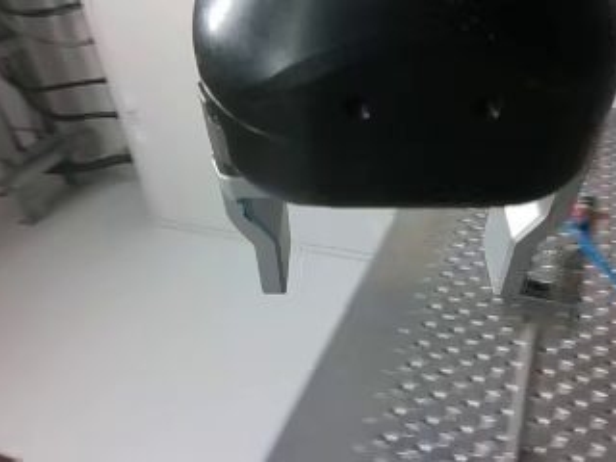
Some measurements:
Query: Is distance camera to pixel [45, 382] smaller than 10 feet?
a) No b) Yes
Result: b
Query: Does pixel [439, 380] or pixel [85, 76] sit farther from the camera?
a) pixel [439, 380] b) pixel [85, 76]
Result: b
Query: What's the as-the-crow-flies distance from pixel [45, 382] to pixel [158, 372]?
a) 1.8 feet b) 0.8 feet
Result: b
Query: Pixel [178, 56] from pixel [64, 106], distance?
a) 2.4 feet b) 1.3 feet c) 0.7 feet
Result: a
